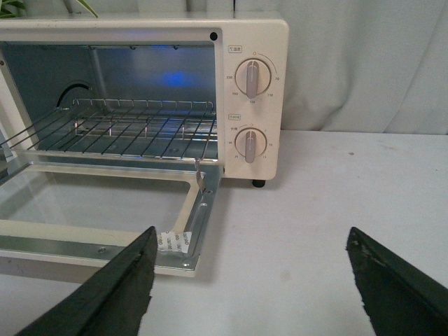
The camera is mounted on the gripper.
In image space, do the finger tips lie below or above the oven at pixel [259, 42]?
In the camera image, the finger tips are below the oven at pixel [259, 42].
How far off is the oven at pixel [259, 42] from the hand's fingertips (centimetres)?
About 22.0 cm from the oven at pixel [259, 42].
